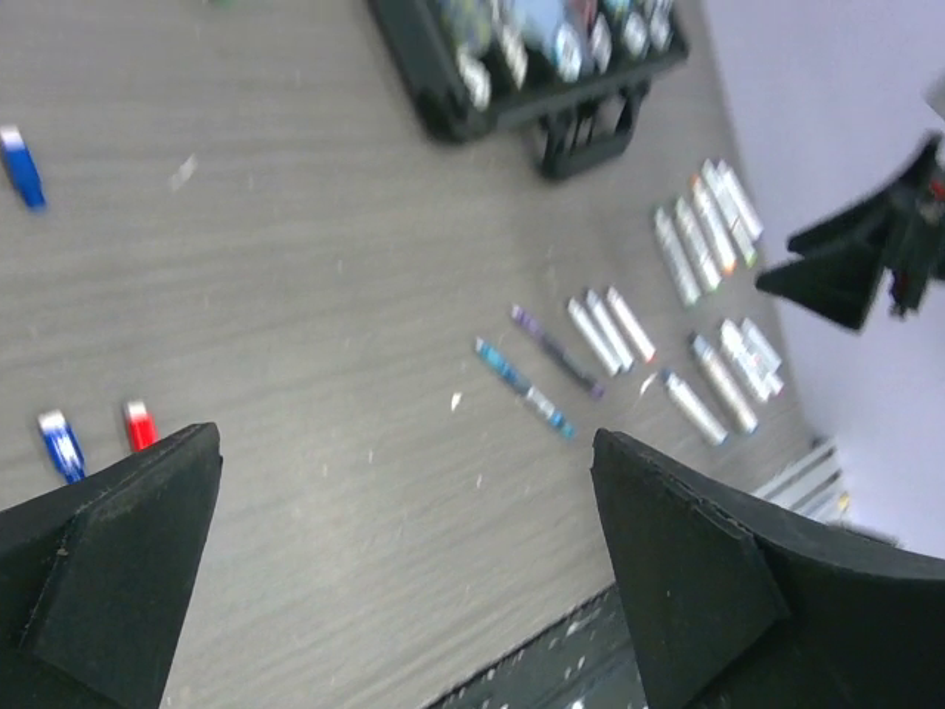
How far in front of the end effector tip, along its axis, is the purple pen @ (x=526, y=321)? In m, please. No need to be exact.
I'd say 0.28 metres.
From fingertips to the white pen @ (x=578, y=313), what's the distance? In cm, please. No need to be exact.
Estimated at 44 centimetres.
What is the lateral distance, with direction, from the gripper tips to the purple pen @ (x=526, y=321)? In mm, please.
95 millimetres to the right, approximately.
